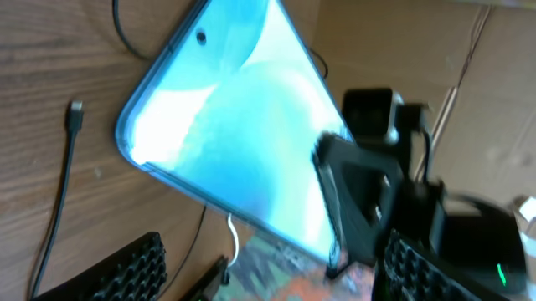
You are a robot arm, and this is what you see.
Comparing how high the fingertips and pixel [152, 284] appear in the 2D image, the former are higher.
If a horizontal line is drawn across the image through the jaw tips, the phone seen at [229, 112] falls above it.
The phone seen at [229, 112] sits 1.9in from the gripper's fingertips.
